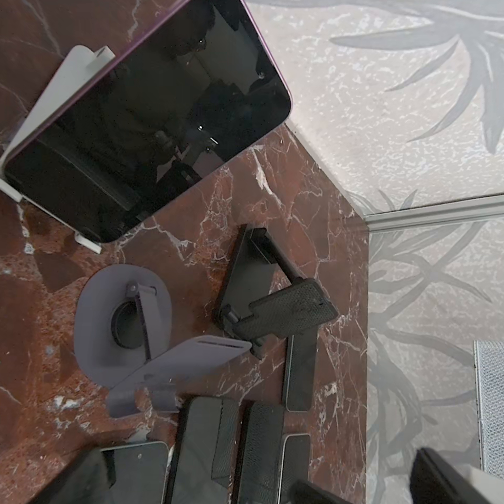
- Give the 3D coordinates of the black phone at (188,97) relative to the camera origin, in centimeters, with the axis convention x right, y down, z forward.
= (-3.4, -7.7, 17.4)
